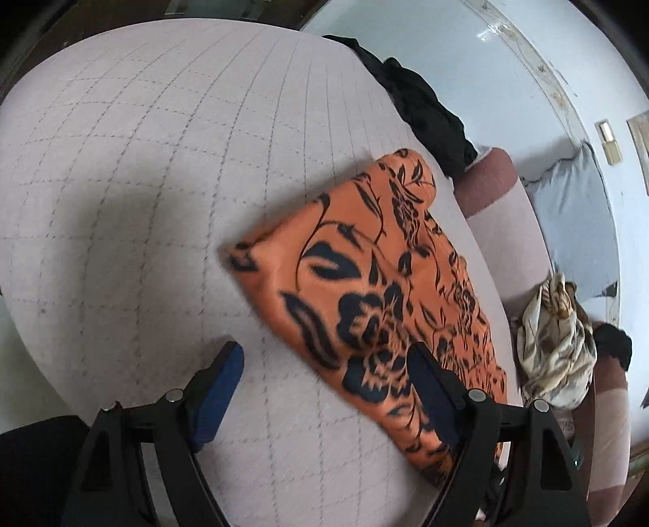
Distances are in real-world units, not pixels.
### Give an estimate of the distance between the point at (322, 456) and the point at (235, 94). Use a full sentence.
The straight-line distance between the point at (322, 456) and the point at (235, 94) is 31.4 cm.

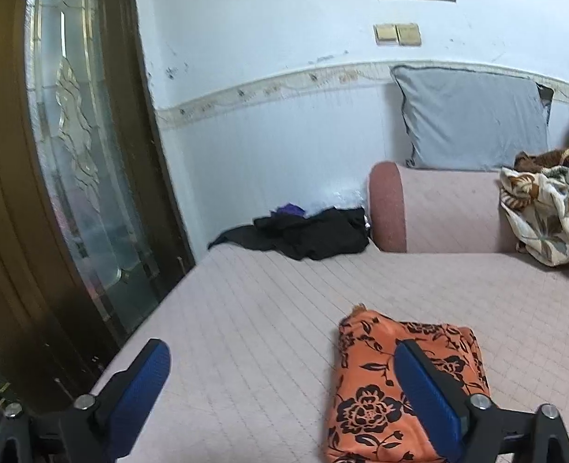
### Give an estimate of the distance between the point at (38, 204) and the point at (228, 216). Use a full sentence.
The straight-line distance between the point at (38, 204) and the point at (228, 216) is 82.1 cm.

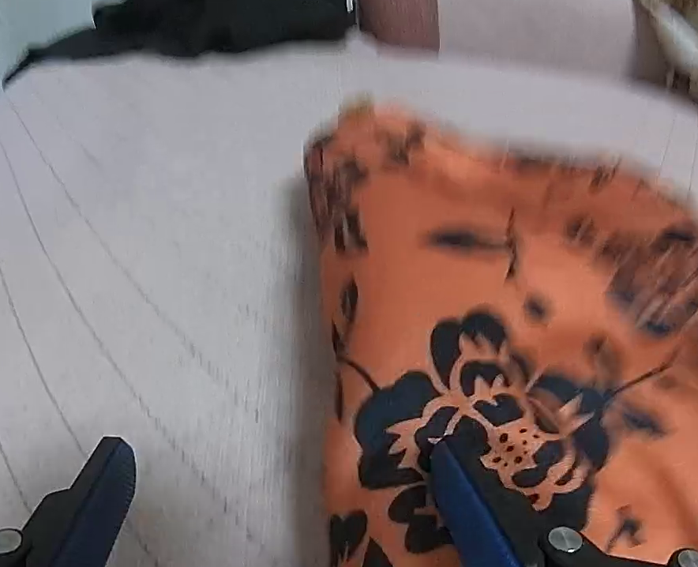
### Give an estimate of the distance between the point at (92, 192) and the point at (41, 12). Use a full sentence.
The straight-line distance between the point at (92, 192) and the point at (41, 12) is 79.2 cm.

